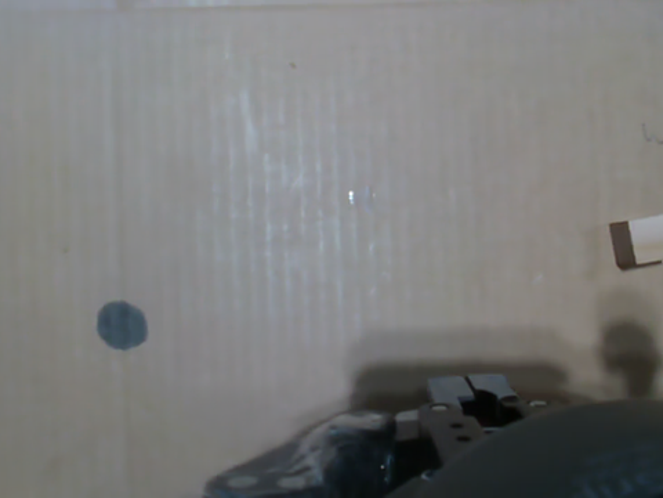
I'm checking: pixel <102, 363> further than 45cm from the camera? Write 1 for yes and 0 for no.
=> 0
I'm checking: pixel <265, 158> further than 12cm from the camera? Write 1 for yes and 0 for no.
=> 1
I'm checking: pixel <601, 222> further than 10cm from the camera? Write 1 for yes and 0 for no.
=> 1
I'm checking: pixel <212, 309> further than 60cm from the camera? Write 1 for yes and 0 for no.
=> 0
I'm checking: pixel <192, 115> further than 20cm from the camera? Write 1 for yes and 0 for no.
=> 1
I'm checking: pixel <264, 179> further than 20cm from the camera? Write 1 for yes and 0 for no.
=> 1
